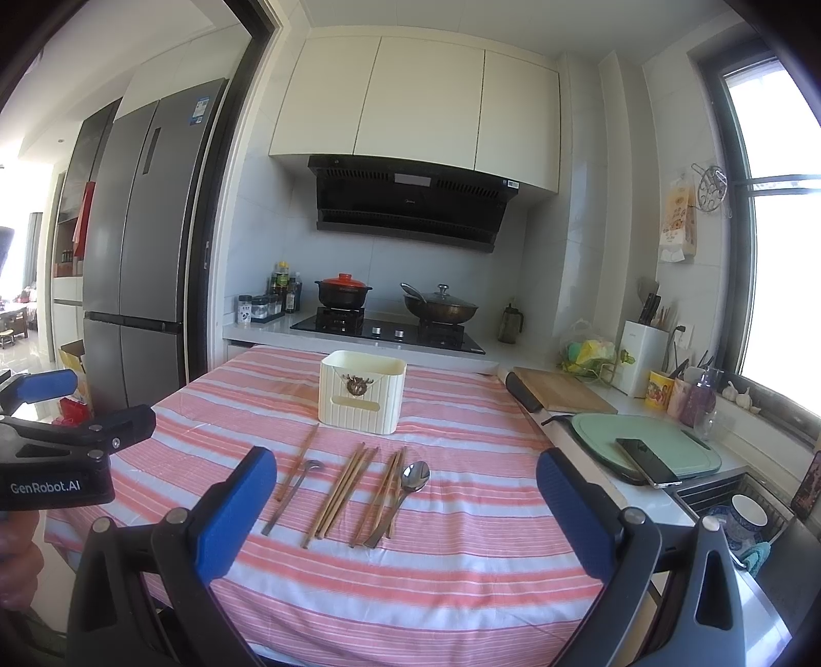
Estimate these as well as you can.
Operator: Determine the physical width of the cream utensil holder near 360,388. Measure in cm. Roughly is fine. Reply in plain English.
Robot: Edge to edge, the cream utensil holder near 360,388 spans 16 cm.
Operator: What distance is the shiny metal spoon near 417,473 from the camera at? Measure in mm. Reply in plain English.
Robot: The estimated depth of the shiny metal spoon near 417,473 from the camera is 466 mm.
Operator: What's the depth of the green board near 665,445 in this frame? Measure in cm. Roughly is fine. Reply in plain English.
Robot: The green board near 665,445 lies at roughly 48 cm from the camera.
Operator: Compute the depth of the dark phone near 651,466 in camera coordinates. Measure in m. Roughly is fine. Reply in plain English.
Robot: Relative to the camera, the dark phone near 651,466 sits at a depth of 0.39 m.
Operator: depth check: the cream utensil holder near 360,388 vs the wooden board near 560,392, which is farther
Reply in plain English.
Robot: Seen from the camera, of the cream utensil holder near 360,388 and the wooden board near 560,392 the further one is the wooden board.
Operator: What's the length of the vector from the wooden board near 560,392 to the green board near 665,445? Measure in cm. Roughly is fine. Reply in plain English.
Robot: A string stretched from the wooden board near 560,392 to the green board near 665,445 would measure 33 cm.
